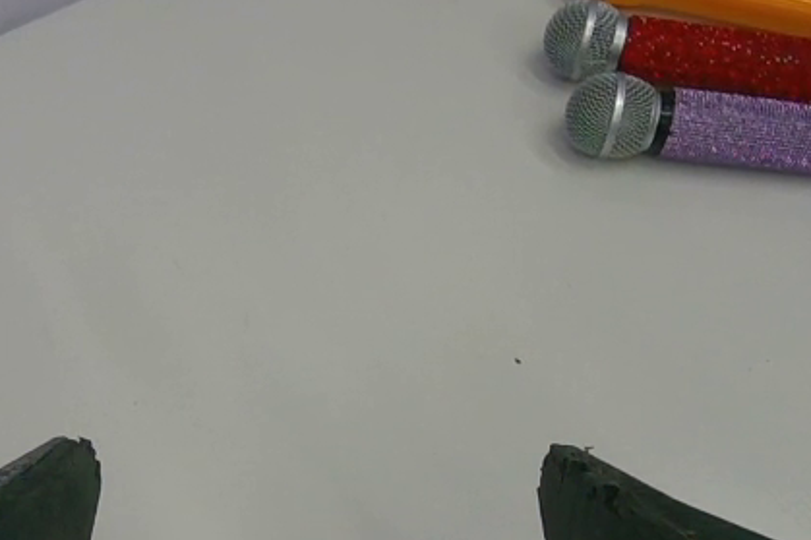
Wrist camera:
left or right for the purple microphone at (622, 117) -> Right.
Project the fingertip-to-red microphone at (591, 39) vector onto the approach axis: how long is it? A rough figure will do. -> Roughly 38 centimetres.
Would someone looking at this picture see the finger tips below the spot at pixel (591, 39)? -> Yes.
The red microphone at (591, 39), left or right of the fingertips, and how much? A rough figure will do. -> Right by 17 centimetres.
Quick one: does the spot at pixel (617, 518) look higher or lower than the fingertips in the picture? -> Lower.
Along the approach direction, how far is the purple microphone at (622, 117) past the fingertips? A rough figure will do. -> Roughly 31 centimetres.
